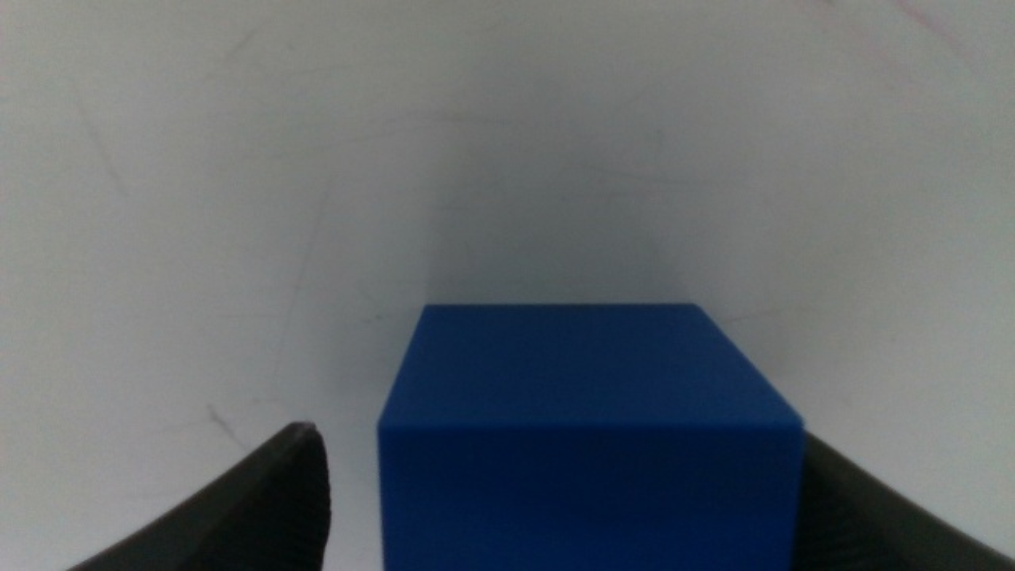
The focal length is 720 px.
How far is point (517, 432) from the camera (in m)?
0.096
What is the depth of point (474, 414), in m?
0.099
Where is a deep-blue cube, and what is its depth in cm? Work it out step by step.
Position in the image: (590, 435)
Edge pixels: (379, 437), (803, 437)
Apparent size = 803 − 379 = 424 px
Actual size ≈ 5.8 cm
Distance = focal length × actual size / apparent size = 720 × 5.8 / 424 = 9.8 cm
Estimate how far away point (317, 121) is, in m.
0.135
